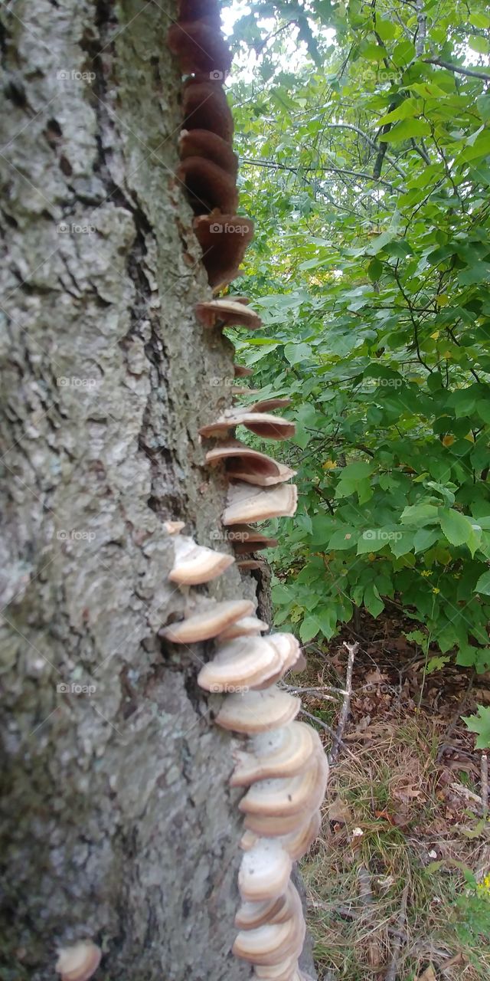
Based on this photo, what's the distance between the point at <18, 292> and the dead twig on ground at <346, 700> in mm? about 1155 mm
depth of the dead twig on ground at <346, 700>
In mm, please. about 1379 mm
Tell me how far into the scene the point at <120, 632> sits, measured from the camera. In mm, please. about 549 mm
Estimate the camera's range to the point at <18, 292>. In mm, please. about 515 mm
